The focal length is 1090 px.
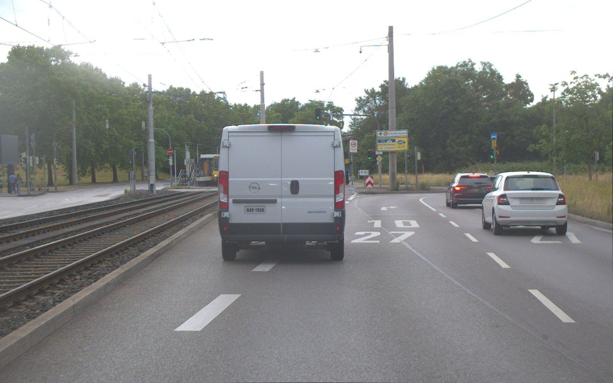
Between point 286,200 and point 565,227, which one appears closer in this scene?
point 286,200

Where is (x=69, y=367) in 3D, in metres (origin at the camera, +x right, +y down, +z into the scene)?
(-1.72, 1.31, 8.00)

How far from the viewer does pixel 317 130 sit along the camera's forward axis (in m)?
16.6

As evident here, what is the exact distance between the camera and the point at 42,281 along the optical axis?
45.9 ft

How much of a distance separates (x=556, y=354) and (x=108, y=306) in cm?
492

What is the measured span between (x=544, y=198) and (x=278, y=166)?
9264 mm

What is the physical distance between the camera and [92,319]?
10.4m

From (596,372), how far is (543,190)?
53.9 feet

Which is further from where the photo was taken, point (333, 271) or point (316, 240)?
point (316, 240)

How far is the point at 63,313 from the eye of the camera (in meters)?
10.2

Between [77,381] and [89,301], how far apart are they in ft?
13.2

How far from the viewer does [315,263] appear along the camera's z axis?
16408mm

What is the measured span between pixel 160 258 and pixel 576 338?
8.96 metres

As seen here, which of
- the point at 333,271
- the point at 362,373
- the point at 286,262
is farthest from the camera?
the point at 286,262

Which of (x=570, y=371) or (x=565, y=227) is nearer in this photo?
(x=570, y=371)

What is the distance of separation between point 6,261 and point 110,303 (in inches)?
258

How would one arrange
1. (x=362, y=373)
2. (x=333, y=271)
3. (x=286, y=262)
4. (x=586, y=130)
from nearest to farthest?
1. (x=362, y=373)
2. (x=333, y=271)
3. (x=286, y=262)
4. (x=586, y=130)

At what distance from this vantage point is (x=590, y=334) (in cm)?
967

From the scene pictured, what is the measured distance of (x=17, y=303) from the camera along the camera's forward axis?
12126 millimetres

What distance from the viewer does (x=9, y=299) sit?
40.3 feet

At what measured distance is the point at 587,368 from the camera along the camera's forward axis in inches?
313

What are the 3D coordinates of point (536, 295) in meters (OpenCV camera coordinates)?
(2.64, 1.21, 12.42)

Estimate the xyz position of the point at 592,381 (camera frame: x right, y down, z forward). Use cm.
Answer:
(198, 132, 750)
